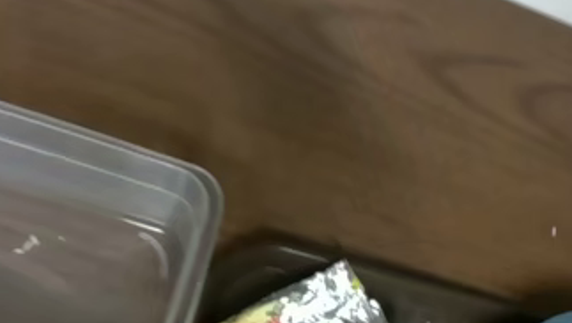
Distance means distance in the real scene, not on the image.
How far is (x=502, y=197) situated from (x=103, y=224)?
296 millimetres

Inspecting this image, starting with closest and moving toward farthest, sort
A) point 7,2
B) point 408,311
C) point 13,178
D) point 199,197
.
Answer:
point 199,197
point 13,178
point 408,311
point 7,2

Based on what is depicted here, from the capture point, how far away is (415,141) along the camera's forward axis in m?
0.449

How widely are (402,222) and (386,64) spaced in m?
0.135

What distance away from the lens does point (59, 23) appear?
0.419 meters

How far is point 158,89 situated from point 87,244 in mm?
118

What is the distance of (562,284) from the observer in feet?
1.404

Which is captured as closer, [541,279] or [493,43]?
[541,279]

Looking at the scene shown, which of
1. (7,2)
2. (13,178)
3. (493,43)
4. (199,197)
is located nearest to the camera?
(199,197)

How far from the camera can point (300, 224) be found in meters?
0.401

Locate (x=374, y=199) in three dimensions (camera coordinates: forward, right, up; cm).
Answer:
(42.1, 6.6, -2.8)

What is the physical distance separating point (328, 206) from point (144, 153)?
161 millimetres

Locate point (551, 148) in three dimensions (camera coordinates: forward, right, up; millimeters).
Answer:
(476, 230, 12)

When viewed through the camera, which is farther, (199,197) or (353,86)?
(353,86)

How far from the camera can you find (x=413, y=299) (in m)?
0.393

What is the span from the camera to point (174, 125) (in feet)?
1.340

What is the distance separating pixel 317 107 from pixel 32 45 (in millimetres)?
198

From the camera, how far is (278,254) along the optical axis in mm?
380

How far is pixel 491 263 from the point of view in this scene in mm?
422

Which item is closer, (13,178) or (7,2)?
(13,178)

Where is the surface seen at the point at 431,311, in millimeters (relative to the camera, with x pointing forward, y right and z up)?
(392, 102, -106)

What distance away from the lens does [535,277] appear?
16.73 inches

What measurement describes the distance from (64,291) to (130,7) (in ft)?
0.678
